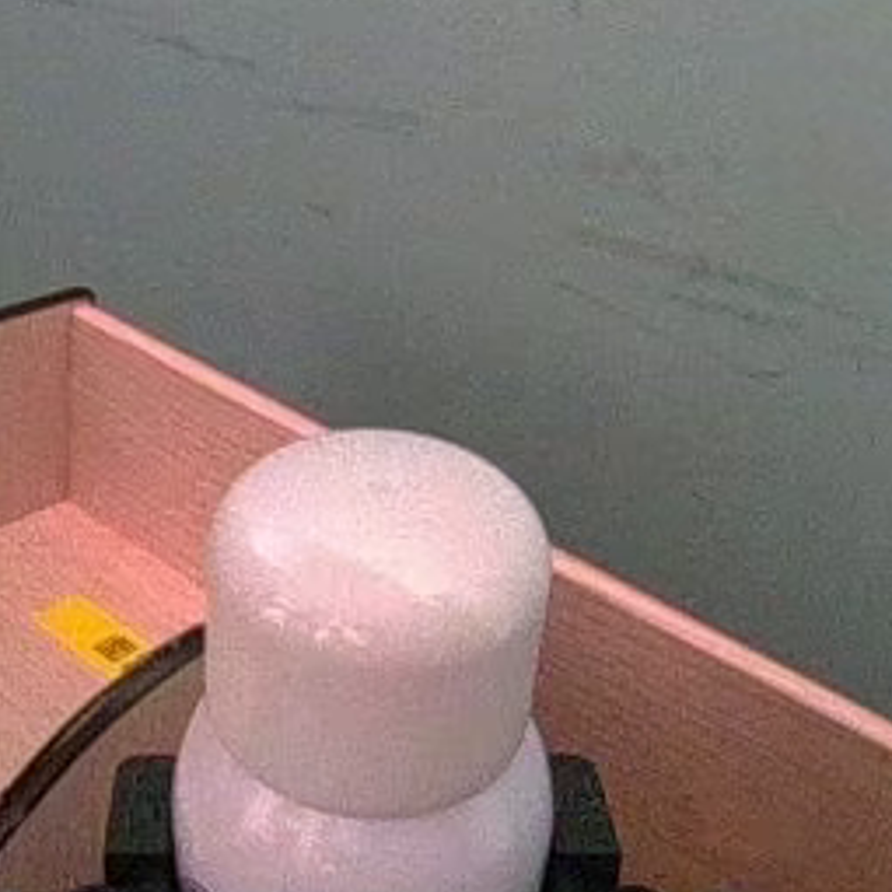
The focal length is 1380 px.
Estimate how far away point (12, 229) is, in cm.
46.8
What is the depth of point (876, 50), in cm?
27.4
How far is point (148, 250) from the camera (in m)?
0.428
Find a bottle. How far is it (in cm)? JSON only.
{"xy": [358, 764], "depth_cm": 13.1}
